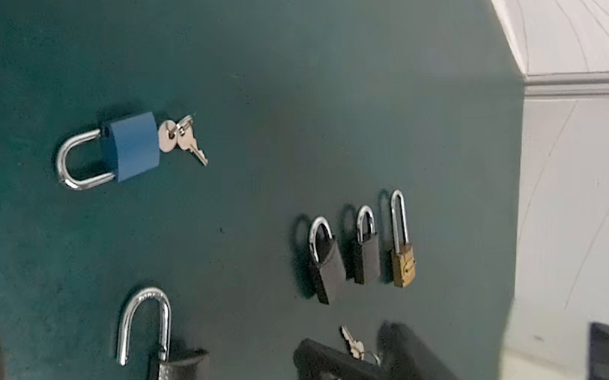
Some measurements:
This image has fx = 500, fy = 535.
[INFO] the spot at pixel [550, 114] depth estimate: 0.980 metres
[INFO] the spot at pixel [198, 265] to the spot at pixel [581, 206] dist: 0.803 metres
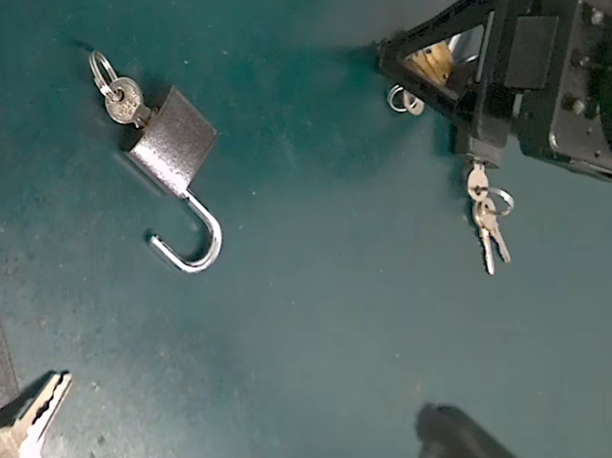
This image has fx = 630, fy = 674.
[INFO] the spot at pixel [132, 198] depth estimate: 0.242 metres
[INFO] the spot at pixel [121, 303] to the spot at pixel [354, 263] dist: 0.127 metres
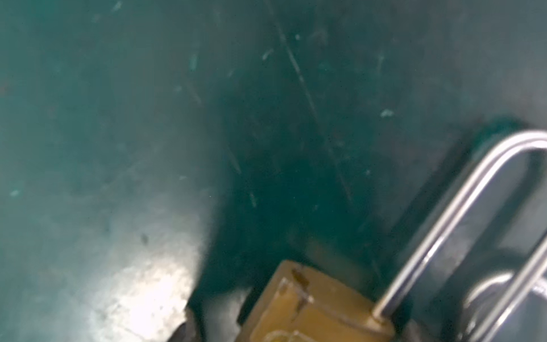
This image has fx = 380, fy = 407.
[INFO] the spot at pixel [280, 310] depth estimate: 0.090 metres
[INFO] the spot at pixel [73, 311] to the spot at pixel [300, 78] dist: 0.080 metres
